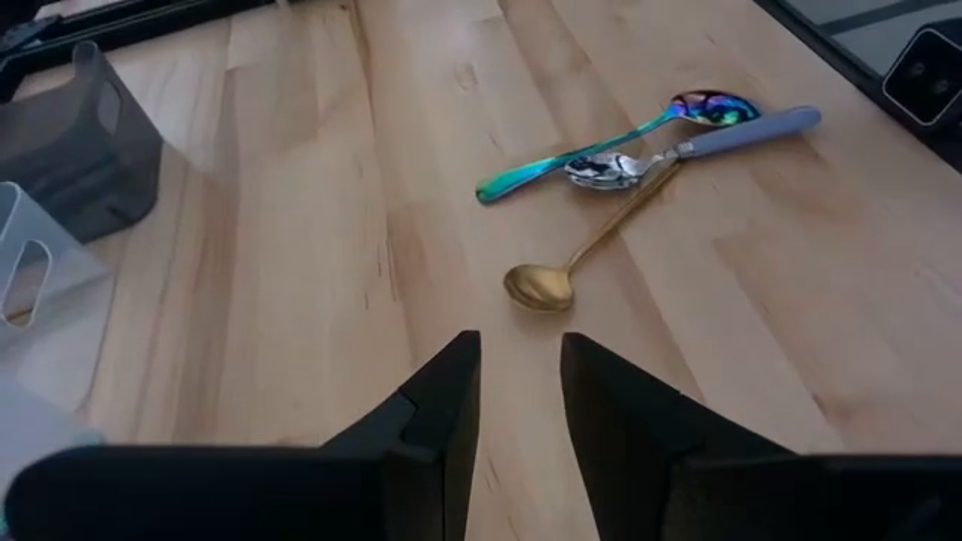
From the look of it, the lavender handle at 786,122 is 0.31 meters from the camera.
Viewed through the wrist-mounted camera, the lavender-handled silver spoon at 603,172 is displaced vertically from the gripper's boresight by 0.01 meters up.
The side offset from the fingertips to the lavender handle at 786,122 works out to 0.18 meters right.
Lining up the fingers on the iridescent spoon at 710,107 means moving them 0.14 meters right and 0.05 meters up.
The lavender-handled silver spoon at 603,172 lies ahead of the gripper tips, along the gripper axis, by 0.22 meters.
